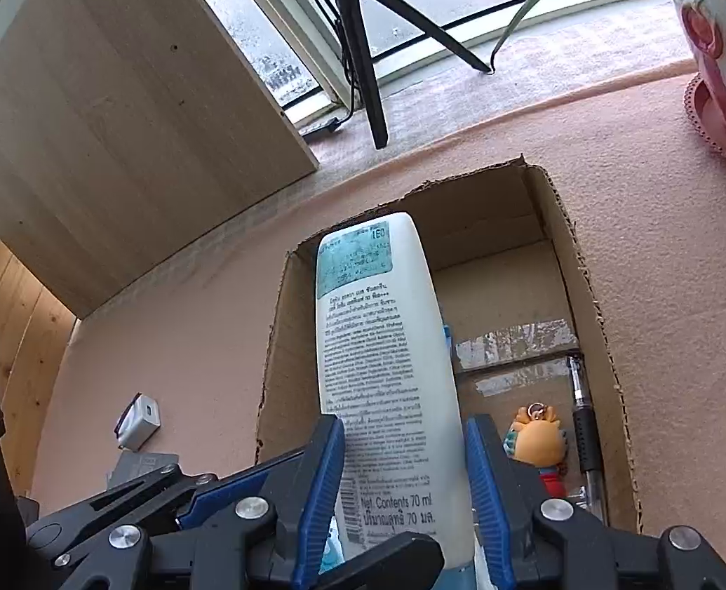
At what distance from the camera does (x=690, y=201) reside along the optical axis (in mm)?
211

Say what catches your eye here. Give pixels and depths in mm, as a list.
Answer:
- tube (380, 361): 119 mm
- pen (582, 431): 174 mm
- box (603, 361): 149 mm
- charger (138, 421): 362 mm

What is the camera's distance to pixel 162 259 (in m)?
0.564

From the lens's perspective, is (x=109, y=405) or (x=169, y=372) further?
(x=109, y=405)

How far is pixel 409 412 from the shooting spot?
0.368ft

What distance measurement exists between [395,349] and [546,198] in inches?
5.70

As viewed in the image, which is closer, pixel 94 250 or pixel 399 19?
pixel 399 19

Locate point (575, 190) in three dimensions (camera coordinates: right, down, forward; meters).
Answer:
(0.144, -0.073, 0.265)

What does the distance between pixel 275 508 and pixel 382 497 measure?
42 mm

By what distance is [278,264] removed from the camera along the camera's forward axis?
0.396 m

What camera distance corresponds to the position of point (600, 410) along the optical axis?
0.162 meters

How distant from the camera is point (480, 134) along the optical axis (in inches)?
13.63

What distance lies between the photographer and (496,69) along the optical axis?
0.399 m

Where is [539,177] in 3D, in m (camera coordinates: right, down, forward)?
(0.092, -0.063, 0.209)

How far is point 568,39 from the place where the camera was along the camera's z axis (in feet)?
1.216

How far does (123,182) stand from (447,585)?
548 millimetres

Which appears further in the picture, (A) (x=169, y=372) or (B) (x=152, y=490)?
(A) (x=169, y=372)

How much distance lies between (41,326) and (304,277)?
66.5cm
